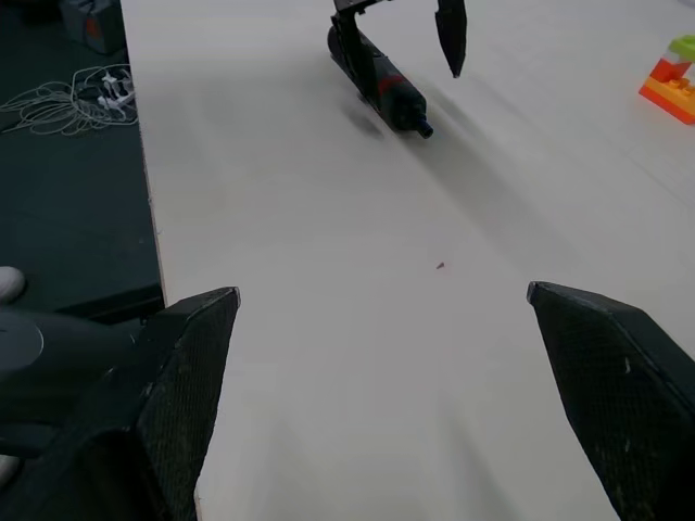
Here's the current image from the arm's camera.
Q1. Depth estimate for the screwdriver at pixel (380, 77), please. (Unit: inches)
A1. Around 13.2 in.

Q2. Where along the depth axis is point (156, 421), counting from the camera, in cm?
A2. Close to 6.0 cm.

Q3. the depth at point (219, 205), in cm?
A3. It's about 28.4 cm away.

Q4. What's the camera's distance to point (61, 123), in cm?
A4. About 135.0 cm.

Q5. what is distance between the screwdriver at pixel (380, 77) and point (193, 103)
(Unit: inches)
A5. Somewhere around 6.0 in.

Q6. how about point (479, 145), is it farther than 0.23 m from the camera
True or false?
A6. True

